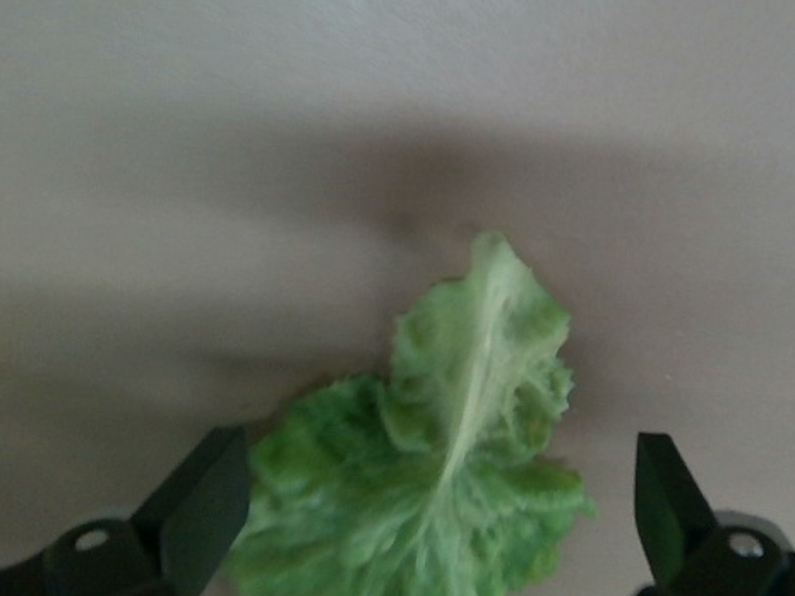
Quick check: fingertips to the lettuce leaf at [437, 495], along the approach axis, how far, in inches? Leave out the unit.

1.8

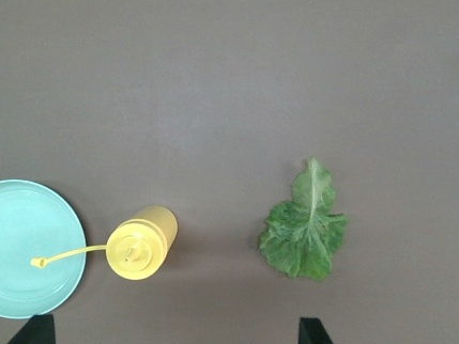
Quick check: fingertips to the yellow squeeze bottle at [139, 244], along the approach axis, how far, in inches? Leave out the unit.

10.5

